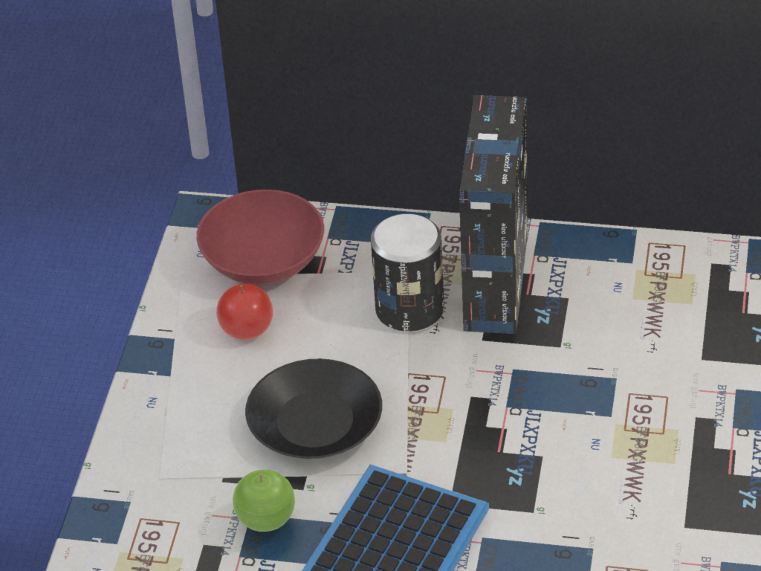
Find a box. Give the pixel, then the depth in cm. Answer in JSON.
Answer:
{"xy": [493, 213], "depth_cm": 237.5}

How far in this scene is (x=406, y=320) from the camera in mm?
2481

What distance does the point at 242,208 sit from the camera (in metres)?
2.609

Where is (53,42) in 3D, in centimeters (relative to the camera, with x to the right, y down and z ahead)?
(-55.9, -41.5, 400.9)

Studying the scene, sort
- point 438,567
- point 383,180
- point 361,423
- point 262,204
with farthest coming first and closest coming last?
point 383,180, point 262,204, point 361,423, point 438,567

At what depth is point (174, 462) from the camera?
237.9 centimetres

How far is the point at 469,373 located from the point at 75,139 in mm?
1525

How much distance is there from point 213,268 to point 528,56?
49.4 centimetres

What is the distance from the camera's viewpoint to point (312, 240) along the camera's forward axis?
257.7 cm

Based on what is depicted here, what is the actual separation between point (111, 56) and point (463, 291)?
166.0 cm

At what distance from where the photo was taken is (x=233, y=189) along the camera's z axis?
371.0cm

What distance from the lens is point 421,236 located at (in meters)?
2.444

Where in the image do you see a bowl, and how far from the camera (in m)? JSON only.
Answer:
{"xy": [260, 236], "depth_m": 2.613}

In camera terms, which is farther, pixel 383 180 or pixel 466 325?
pixel 383 180

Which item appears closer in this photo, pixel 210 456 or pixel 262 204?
pixel 210 456

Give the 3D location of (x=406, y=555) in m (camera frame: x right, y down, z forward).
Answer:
(0.025, 0.260, 2.253)

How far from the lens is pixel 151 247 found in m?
3.619

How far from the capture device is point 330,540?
7.453 ft

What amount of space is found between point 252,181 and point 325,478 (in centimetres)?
75.3
